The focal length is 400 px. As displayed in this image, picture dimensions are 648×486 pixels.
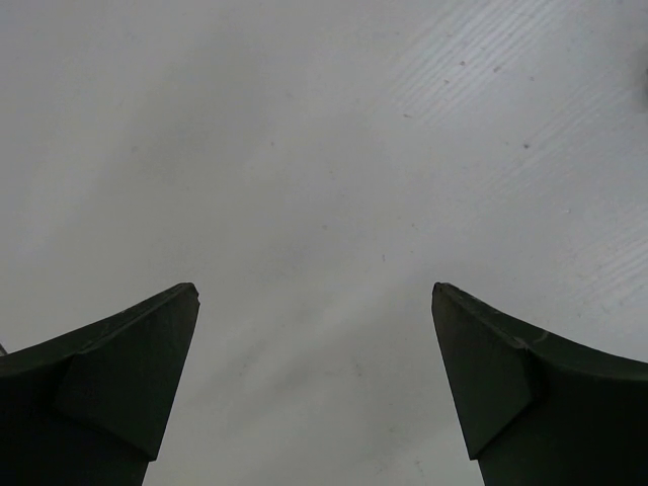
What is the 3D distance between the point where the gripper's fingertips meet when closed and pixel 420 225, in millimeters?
131

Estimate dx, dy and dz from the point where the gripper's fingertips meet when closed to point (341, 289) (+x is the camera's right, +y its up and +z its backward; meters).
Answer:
(0.016, -0.012, -0.130)

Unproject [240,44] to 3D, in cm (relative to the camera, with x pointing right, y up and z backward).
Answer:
(-5.9, 13.9, -26.8)

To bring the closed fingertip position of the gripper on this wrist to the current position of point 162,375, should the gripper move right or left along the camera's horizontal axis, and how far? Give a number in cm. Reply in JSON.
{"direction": "left", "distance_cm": 4.5}

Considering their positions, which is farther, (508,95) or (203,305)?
(203,305)

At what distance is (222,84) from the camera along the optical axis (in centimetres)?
27.6

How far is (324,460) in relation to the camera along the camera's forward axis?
0.307 metres

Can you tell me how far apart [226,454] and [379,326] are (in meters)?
0.178

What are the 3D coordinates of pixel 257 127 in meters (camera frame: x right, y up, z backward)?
(-0.048, 0.085, -0.275)

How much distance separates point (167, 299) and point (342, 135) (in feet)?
0.567

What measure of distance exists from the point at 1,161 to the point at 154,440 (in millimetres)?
349

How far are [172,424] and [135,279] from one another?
13.0cm

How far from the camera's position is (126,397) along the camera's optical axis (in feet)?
0.329

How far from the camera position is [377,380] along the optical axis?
11.17 inches

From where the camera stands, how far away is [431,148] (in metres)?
0.247

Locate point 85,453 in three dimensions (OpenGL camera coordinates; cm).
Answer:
(-5.2, -4.4, -8.4)

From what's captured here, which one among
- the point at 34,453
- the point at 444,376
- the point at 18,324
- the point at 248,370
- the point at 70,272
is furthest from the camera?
the point at 18,324

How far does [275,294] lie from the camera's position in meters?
0.293

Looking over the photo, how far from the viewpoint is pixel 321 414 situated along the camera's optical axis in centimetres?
30.0

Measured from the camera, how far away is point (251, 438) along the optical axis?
321mm

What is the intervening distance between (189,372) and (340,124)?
23.0 centimetres

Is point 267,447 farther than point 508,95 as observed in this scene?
Yes

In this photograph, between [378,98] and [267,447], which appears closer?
[378,98]

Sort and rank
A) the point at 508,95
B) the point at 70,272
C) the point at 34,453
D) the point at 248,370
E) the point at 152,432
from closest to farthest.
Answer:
the point at 34,453, the point at 152,432, the point at 508,95, the point at 248,370, the point at 70,272

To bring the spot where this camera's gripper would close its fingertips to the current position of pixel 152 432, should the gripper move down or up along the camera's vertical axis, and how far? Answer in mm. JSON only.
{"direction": "down", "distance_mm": 38}

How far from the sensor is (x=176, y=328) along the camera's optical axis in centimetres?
13.4

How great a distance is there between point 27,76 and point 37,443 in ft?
1.175
